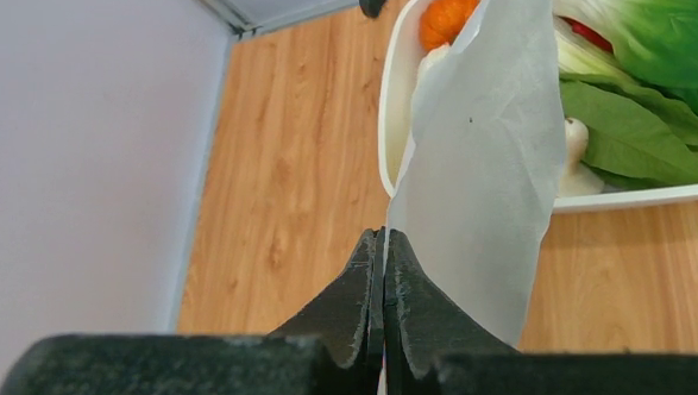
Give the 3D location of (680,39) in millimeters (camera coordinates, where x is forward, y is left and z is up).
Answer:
(383, -264, 125)

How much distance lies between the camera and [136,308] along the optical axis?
690mm

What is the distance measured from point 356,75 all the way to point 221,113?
0.791 ft

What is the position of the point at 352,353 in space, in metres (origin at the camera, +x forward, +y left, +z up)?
(0.069, -0.001, -0.021)

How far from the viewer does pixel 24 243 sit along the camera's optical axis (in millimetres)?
584

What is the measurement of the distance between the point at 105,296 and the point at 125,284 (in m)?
0.031

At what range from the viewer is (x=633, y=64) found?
420 mm

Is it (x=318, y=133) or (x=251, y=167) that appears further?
(x=251, y=167)

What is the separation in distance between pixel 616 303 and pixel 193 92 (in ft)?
2.146

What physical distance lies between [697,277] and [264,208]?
0.495 m

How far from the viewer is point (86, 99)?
2.161 ft

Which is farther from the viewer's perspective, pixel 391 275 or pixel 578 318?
pixel 578 318

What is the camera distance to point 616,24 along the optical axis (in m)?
0.436

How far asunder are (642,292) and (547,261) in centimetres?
8.6

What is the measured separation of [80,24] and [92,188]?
0.678ft

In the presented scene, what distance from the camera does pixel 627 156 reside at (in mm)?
412

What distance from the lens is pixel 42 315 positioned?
593mm

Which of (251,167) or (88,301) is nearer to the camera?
(88,301)

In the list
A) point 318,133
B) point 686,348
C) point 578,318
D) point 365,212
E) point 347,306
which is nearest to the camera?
point 347,306

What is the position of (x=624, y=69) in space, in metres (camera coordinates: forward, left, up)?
(0.433, -0.245, 0.113)

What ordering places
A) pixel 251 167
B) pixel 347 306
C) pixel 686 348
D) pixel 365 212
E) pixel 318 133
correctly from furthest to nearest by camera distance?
pixel 251 167, pixel 318 133, pixel 365 212, pixel 686 348, pixel 347 306

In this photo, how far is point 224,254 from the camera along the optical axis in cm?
70.4

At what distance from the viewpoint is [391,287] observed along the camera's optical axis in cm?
10.2
